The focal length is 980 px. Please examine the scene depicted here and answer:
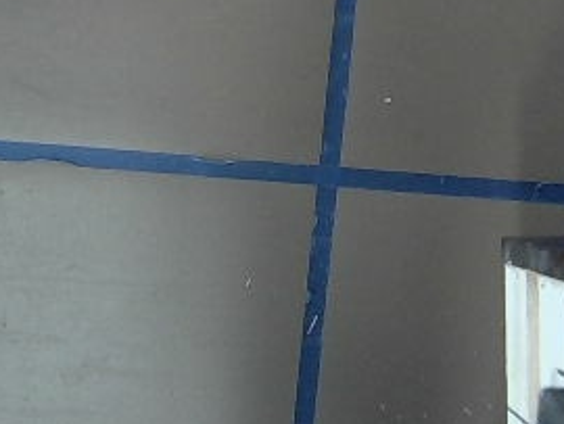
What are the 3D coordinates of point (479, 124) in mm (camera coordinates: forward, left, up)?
(470, -92, 42)

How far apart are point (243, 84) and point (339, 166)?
0.060 meters

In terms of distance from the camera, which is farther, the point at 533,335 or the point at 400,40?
the point at 400,40

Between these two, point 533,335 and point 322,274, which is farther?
point 322,274

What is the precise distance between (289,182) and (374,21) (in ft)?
0.279

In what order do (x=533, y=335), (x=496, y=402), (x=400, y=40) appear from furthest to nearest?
(x=496, y=402) > (x=400, y=40) > (x=533, y=335)

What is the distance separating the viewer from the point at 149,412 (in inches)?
18.85

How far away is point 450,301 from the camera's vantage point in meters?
0.482

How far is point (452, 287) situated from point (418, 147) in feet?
0.227

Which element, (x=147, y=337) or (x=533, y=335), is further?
(x=147, y=337)

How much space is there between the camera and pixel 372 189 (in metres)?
0.471

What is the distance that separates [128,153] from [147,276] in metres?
0.060

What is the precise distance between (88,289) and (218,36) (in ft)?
0.447

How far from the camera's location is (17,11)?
0.445 metres

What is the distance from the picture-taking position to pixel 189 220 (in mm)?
466

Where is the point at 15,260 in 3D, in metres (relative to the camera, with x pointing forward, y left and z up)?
(0.462, 0.128, -0.023)

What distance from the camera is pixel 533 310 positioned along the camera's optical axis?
13.70 inches

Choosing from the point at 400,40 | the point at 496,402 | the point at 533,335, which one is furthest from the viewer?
the point at 496,402

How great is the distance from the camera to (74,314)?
469 mm

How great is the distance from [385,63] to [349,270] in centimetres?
10.0

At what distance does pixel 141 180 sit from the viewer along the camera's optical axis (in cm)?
46.2

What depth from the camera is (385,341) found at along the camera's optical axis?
0.482 metres

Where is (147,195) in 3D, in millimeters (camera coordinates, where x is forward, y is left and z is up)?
(463, 64, 8)
